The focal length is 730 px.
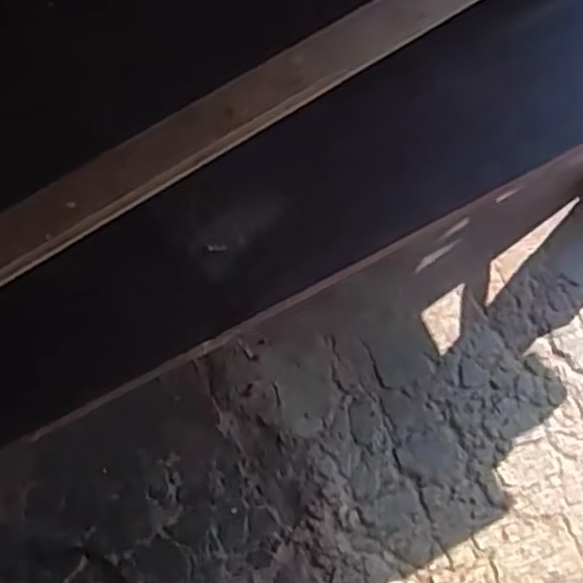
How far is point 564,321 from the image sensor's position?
5.048 feet

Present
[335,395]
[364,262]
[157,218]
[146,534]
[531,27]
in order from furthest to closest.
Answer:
1. [335,395]
2. [146,534]
3. [531,27]
4. [364,262]
5. [157,218]

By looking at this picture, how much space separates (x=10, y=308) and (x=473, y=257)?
3.703 ft

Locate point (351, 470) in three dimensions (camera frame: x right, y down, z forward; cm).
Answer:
(10.9, 33.4, 134.8)

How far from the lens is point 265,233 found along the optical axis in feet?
2.407

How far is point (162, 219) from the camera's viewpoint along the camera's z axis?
0.677m

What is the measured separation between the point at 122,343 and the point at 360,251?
253 millimetres

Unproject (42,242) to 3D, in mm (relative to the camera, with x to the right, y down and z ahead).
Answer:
(-217, -42, 619)

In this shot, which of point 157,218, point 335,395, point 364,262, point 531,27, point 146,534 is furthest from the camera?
point 335,395

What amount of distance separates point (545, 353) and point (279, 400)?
55.1cm

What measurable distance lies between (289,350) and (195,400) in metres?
0.213

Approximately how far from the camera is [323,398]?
1402 mm

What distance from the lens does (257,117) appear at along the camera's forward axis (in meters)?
0.700

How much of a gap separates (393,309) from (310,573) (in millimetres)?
545

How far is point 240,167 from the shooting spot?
70.5cm

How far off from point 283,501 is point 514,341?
57.4 centimetres

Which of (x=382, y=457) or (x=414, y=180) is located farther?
(x=382, y=457)

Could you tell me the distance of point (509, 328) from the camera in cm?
151.7

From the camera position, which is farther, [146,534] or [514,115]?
[146,534]

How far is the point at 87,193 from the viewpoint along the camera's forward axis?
2.099 feet

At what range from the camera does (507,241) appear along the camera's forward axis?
5.177ft

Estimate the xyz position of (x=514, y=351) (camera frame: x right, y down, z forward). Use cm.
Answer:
(44.6, 12.3, 149.9)

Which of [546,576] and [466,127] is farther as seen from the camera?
[546,576]
